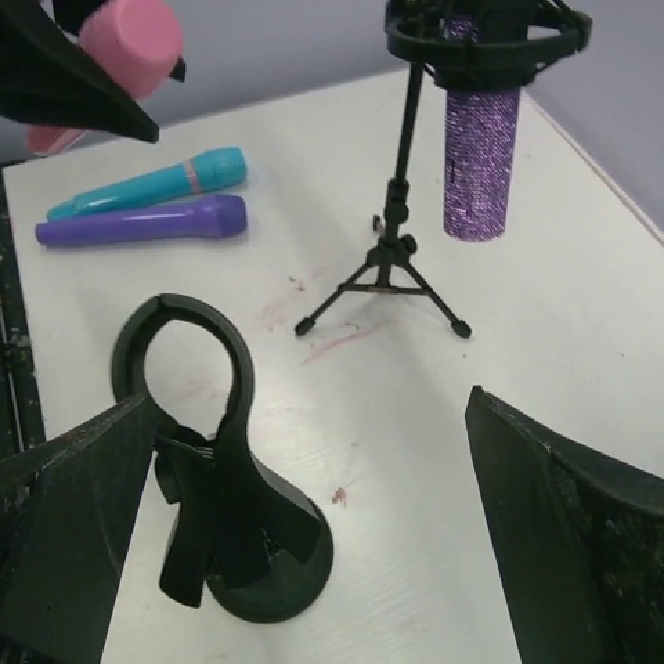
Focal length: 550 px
Query: State whether the gripper appears to the left or right of the tripod leg near (309,321) in the photo.
Result: right
Query: In comparison to the tripod leg near (309,321), how is the pink microphone near (130,38) placed relative to the camera: farther or closer?
Result: closer
Query: Judging by the photo, is the tripod leg near (309,321) more to the left or more to the right than the pink microphone near (130,38)?
Result: right
Query: With respect to the picture, does the pink microphone near (130,38) head down or up to reach the tripod leg near (309,321)?
Result: down
